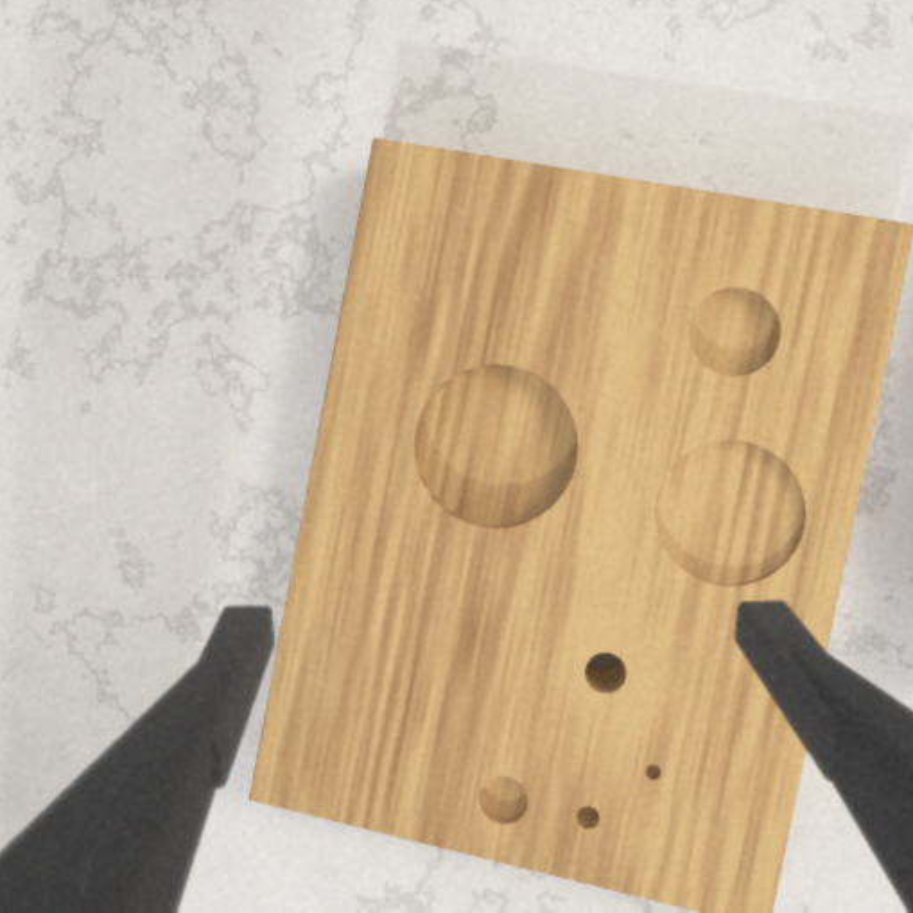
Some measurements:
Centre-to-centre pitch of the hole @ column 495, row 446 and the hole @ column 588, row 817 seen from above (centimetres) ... 10.1
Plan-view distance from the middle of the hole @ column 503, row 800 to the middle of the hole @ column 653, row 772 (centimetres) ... 4.0
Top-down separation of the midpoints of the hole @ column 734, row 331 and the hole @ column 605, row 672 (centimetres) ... 9.5
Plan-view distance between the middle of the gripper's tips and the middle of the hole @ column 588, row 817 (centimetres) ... 7.7
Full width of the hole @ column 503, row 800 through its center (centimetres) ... 1.3
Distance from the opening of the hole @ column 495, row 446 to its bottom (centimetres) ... 0.8
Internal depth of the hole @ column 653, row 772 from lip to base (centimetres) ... 0.3
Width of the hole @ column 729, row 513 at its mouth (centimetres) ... 3.8
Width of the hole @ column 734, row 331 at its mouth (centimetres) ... 2.3
